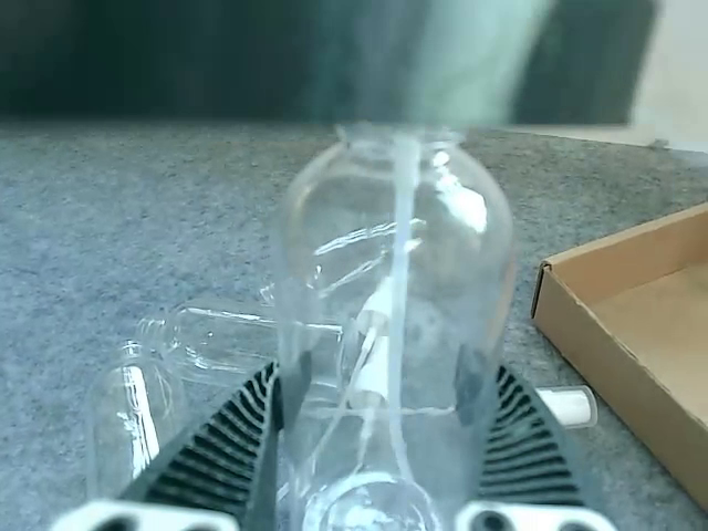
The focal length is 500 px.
Question: Say whether the spot at pixel (54,242) sits closer to the lens than the box wall at (597,332) does. Answer yes or no.
Answer: no

Question: More than 5 centimetres between the camera and the spot at pixel (555,477)? Answer yes or no.
Answer: yes

Question: Tell me if the spot at pixel (75,281) is nearer to the camera than 74 centimetres. Answer yes or no.
Answer: yes

Question: Guess how far the spot at pixel (545,139) is from the lens.
Answer: 42.9 centimetres

Question: distance the spot at pixel (236,230) and the spot at pixel (545,139)
Answer: 27.0 centimetres

